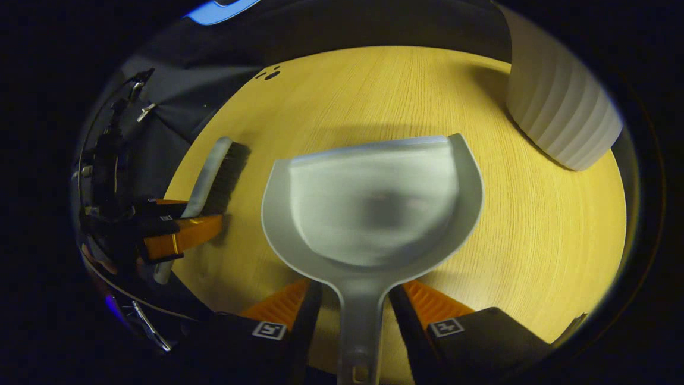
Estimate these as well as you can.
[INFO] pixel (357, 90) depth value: 26.6 cm
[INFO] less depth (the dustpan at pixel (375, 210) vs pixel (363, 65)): The dustpan at pixel (375, 210)
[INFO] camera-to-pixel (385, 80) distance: 26.0 cm
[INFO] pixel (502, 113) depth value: 17.3 cm
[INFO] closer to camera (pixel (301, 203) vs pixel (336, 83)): Pixel (301, 203)
